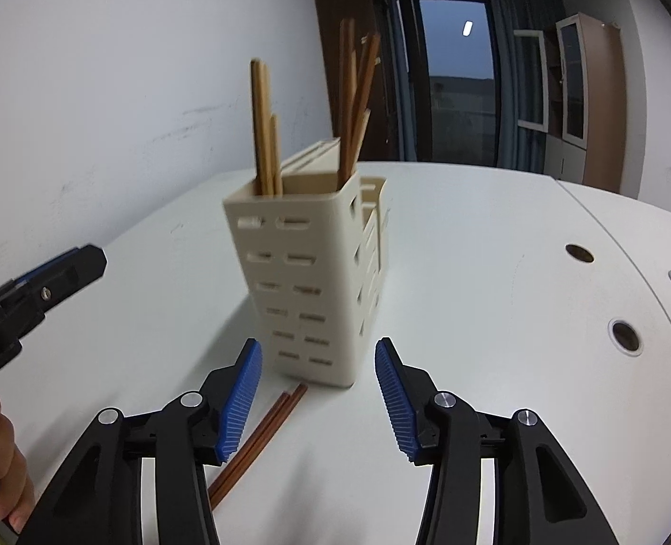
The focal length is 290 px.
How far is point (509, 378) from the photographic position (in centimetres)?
20.7

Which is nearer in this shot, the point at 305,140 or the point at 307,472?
the point at 307,472

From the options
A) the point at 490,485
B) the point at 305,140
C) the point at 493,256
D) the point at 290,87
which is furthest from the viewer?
the point at 305,140

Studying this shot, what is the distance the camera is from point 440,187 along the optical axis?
576 mm

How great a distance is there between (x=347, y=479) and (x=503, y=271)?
30.4cm

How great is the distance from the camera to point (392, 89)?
2162 millimetres

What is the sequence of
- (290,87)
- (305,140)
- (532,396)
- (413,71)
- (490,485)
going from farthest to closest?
(413,71) > (305,140) > (290,87) > (532,396) > (490,485)

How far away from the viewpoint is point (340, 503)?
0.14 meters

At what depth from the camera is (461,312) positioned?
28.1cm

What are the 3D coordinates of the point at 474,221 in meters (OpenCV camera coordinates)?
(0.231, -0.084, 0.440)

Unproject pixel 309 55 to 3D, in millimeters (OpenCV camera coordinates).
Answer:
(-149, -1445, 1543)

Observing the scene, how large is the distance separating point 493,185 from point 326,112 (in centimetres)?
169.0

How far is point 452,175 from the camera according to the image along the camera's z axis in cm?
65.0

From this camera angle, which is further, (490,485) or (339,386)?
(339,386)

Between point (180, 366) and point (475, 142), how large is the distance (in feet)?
10.82

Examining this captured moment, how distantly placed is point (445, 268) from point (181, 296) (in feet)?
1.14

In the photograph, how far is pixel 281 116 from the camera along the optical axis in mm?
1371

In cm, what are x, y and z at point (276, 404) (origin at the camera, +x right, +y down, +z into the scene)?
(-4.2, 9.7, 19.5)

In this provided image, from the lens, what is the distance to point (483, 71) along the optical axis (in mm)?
2185

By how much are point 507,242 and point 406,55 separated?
2.95 m

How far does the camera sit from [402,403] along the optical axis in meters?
0.08

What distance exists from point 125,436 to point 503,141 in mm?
3207
